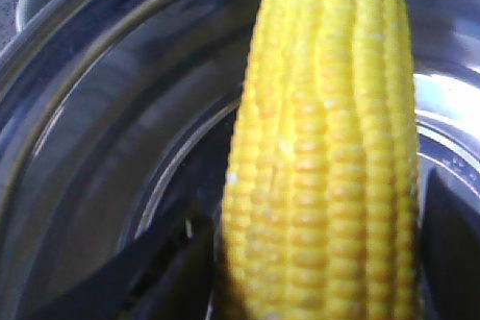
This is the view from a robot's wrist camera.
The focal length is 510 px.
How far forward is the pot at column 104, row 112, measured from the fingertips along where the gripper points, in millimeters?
74 millimeters
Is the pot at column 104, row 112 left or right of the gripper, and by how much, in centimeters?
left by 7.6 centimeters
